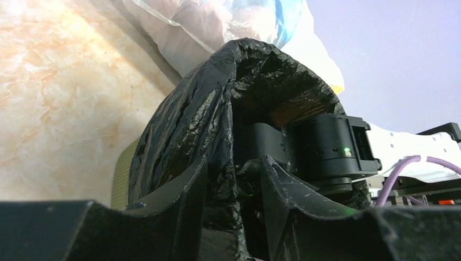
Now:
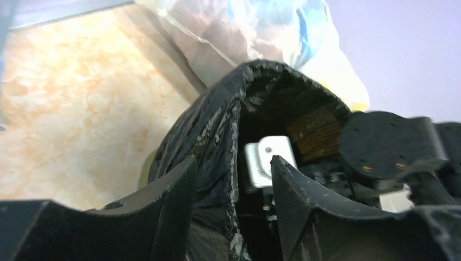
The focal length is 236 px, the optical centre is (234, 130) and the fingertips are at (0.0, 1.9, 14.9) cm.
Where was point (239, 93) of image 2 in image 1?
[231, 74]
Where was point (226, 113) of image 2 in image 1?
[221, 97]
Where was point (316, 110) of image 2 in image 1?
[301, 94]
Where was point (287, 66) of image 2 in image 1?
[274, 46]
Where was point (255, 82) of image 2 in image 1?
[242, 65]
